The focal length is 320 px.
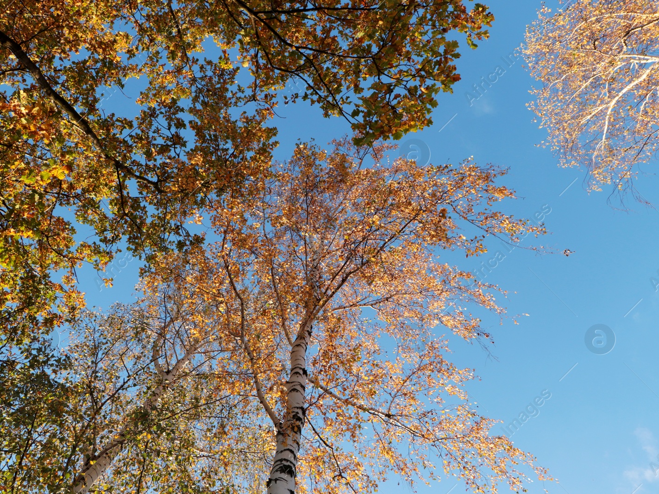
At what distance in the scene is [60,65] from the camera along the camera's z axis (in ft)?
19.4

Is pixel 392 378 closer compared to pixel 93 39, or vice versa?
pixel 93 39

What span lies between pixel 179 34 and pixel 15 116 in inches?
122

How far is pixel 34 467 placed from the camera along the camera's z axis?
504cm

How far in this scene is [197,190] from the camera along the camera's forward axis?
6243 mm

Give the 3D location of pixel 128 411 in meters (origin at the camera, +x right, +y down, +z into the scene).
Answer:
(-5.14, 4.21, 8.16)

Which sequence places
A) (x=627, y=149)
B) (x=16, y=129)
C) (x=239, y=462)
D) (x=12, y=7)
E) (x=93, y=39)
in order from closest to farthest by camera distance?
(x=16, y=129), (x=12, y=7), (x=93, y=39), (x=239, y=462), (x=627, y=149)

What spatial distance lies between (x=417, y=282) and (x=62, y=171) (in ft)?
28.2

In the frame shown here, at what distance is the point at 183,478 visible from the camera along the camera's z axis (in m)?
5.68

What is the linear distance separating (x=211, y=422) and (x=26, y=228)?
17.5ft

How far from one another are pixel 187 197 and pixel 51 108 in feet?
7.99

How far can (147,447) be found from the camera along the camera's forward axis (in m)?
5.53

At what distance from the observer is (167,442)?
710cm

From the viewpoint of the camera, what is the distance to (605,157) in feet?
37.5

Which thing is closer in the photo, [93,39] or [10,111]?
[10,111]

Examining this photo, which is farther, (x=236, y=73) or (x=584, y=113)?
(x=584, y=113)

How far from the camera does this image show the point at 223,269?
7836mm

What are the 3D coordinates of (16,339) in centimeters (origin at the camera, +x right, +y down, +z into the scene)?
(-621, 184, 628)

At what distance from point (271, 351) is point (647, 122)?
42.8ft

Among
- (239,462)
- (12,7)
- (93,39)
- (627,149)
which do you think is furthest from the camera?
(627,149)

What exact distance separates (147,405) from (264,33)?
26.8 ft

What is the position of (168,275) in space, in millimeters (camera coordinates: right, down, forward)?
(-3712, 653, 7364)

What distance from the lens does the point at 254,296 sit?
1198 cm
